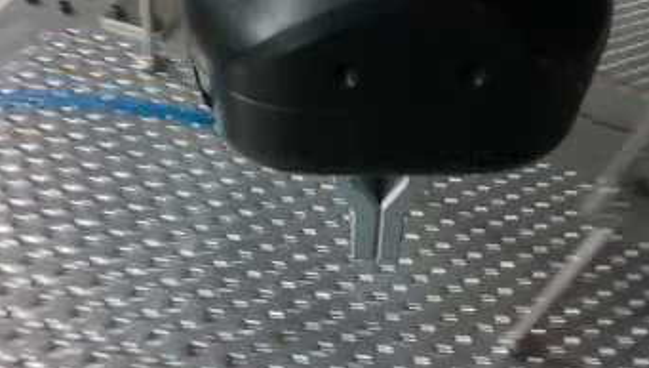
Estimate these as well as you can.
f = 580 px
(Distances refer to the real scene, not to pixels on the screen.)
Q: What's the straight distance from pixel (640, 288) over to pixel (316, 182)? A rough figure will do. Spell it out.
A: twenty-one centimetres
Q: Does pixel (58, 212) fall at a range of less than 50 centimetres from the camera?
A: yes
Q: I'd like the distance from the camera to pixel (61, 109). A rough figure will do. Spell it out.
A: thirty-eight centimetres
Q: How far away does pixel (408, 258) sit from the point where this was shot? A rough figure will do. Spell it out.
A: thirty-four centimetres
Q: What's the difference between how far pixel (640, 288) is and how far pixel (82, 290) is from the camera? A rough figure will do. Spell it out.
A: five centimetres
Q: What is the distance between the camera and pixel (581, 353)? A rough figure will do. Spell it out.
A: thirty-one centimetres
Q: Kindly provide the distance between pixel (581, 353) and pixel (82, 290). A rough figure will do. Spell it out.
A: twenty-seven centimetres
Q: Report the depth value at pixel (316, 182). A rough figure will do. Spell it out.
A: thirty-seven centimetres
